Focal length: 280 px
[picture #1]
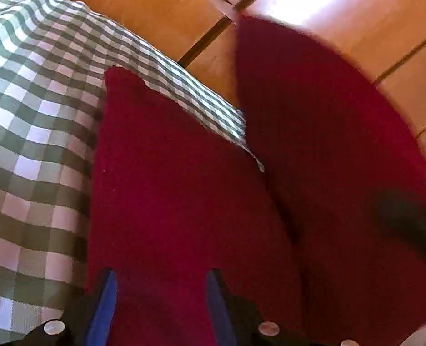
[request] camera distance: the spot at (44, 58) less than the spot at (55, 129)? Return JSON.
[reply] {"value": false}
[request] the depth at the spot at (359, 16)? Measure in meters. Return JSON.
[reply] {"value_m": 0.49}
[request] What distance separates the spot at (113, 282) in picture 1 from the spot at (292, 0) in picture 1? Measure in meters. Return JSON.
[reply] {"value_m": 0.56}
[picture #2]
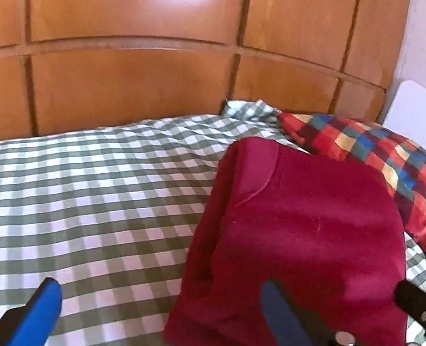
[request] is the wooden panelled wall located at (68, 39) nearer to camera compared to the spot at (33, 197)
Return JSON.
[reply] {"value": false}
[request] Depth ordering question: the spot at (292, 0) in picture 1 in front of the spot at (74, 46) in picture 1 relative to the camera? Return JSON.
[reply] {"value": false}
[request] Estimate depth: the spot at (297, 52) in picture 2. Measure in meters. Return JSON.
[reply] {"value_m": 0.62}
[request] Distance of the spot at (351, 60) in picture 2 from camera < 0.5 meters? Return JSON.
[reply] {"value": false}
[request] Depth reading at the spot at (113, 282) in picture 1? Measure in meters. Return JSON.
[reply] {"value_m": 0.10}
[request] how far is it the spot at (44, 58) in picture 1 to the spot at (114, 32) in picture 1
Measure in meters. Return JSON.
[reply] {"value_m": 0.16}
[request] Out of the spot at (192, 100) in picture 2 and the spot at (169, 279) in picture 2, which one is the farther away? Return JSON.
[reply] {"value": "spot at (192, 100) in picture 2"}
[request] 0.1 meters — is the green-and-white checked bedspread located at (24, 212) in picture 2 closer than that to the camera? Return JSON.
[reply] {"value": false}
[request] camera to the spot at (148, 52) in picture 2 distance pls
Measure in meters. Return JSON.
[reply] {"value_m": 0.45}
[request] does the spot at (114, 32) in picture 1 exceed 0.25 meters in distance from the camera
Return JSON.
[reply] {"value": true}
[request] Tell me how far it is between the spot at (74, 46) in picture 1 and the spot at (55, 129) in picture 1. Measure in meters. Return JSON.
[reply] {"value_m": 0.14}
